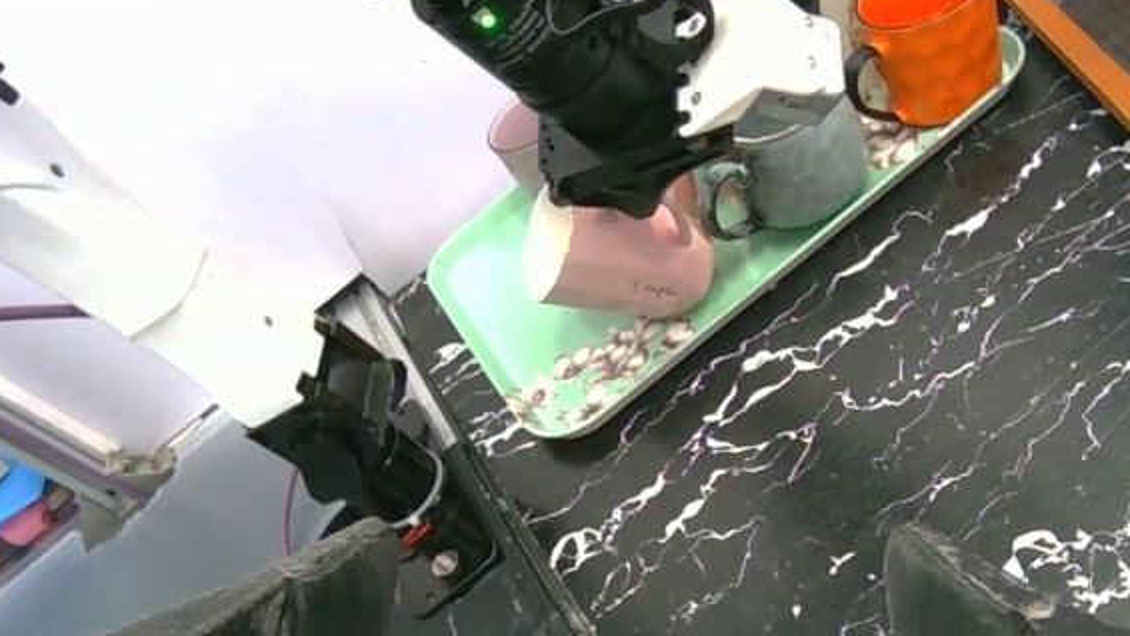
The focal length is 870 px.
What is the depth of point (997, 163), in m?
0.573
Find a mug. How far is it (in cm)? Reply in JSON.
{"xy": [797, 173], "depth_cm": 54.8}
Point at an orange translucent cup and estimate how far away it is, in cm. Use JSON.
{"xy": [927, 9], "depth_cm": 57.0}
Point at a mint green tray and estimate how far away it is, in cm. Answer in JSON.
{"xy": [573, 359], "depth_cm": 63.7}
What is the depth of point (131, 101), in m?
0.659
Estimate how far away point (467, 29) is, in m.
0.334
